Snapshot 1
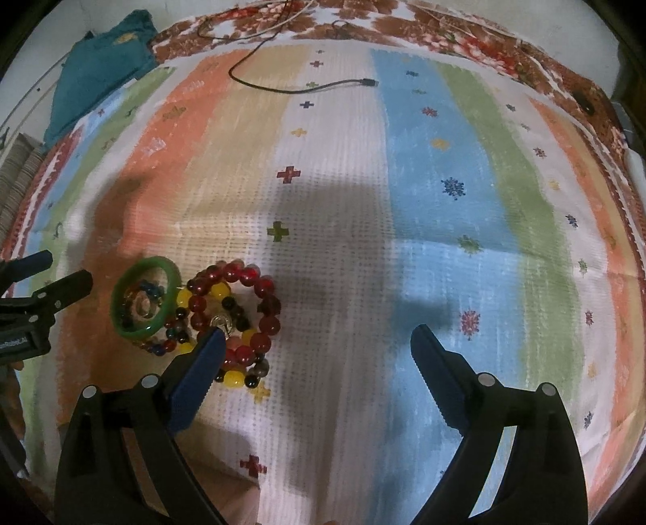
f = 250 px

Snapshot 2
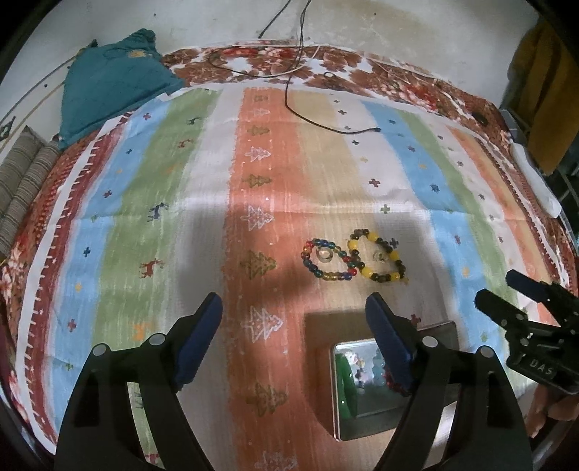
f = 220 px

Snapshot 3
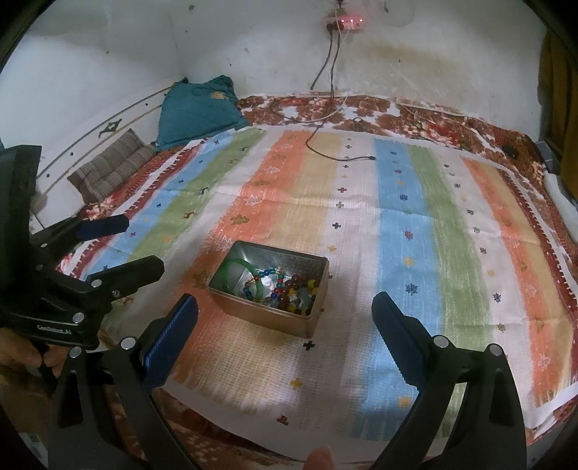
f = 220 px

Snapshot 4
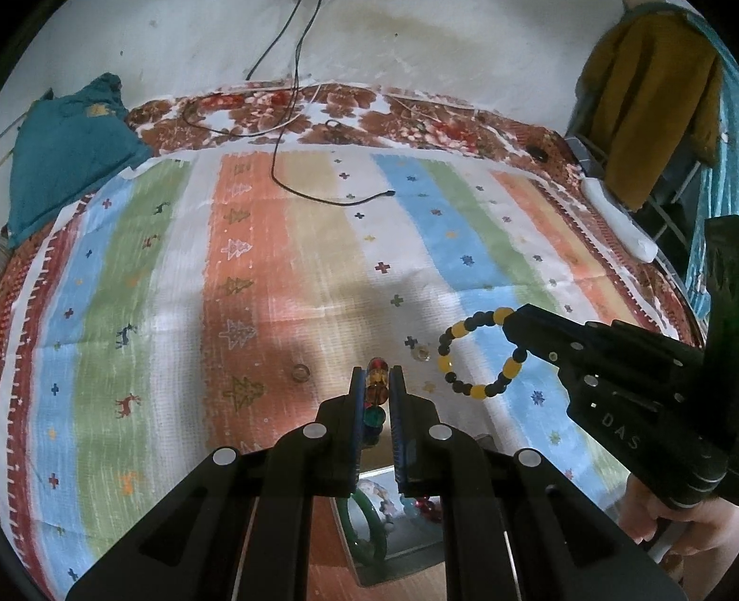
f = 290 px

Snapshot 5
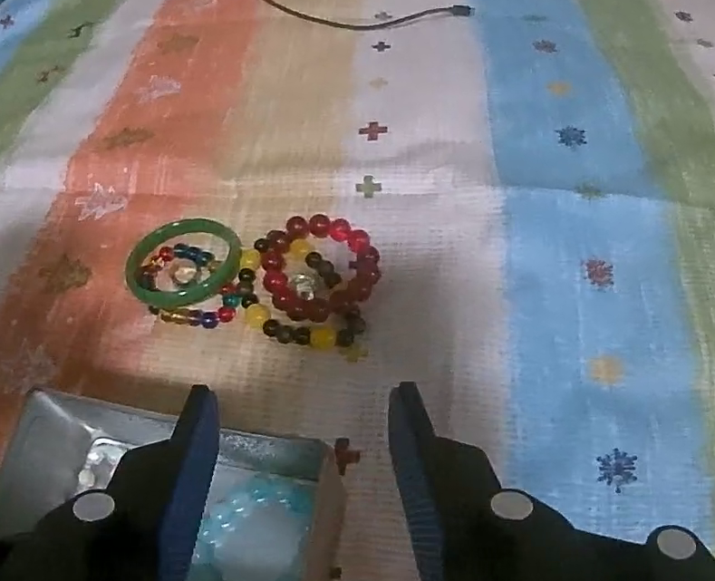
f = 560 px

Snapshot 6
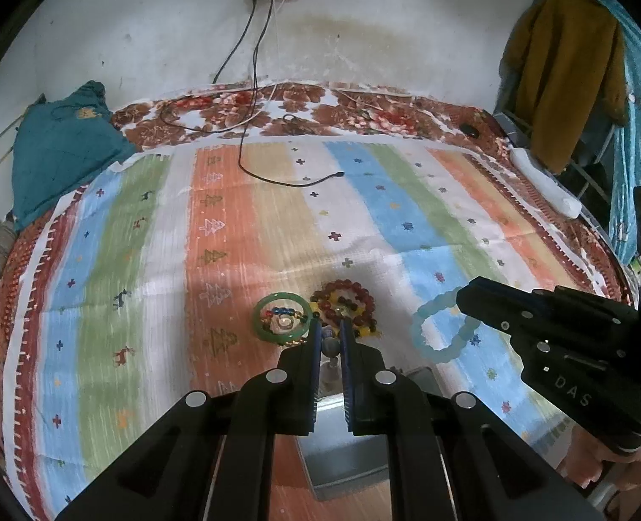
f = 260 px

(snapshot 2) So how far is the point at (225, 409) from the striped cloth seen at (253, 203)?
257 millimeters
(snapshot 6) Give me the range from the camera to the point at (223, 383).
247 millimeters
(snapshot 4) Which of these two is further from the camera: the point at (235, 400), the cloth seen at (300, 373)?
The cloth seen at (300, 373)
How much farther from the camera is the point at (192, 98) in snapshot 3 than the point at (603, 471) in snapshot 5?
641 millimeters
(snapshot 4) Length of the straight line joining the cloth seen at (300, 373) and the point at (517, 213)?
591 millimeters
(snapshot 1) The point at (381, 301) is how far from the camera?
159 millimeters
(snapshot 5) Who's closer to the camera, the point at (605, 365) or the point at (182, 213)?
The point at (605, 365)
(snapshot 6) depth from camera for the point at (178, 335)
273 millimeters
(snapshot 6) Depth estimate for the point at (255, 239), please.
393 millimeters
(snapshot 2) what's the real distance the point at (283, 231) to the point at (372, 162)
229 millimeters
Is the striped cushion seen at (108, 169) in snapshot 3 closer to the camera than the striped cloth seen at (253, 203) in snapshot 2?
No
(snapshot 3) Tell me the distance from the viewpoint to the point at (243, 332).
291 millimeters
